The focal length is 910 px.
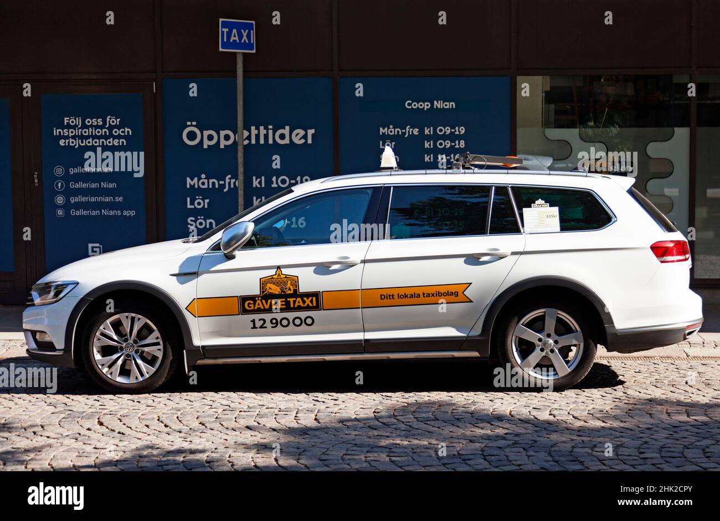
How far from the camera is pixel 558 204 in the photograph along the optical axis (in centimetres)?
729

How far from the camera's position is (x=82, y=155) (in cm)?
1203

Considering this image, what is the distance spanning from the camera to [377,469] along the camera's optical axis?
514cm

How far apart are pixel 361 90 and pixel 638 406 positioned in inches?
257

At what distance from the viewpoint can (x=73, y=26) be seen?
11.9m

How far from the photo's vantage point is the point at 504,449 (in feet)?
18.1

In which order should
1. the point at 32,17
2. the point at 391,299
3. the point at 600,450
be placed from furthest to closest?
1. the point at 32,17
2. the point at 391,299
3. the point at 600,450

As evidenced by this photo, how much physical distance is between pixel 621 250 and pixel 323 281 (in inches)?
91.5

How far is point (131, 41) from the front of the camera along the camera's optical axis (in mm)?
11922

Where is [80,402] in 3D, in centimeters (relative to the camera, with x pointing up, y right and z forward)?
(-109, -214, 699)

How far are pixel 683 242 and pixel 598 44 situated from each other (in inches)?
209

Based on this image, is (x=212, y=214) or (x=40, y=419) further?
(x=212, y=214)

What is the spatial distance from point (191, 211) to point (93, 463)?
7.03 meters

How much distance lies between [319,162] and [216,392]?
5.27m

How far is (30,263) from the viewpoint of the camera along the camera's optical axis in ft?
39.6

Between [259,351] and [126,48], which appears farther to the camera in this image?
[126,48]

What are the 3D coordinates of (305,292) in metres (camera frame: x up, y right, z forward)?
(-0.24, -0.42, 7.05)

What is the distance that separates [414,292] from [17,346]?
4.63 meters

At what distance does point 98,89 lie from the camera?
39.3 ft

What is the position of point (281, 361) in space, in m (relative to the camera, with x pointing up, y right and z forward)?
(-0.79, -0.62, 7.12)

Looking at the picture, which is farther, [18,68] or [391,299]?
[18,68]

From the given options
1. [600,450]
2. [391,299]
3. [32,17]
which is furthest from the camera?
[32,17]

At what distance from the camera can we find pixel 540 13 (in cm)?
1184
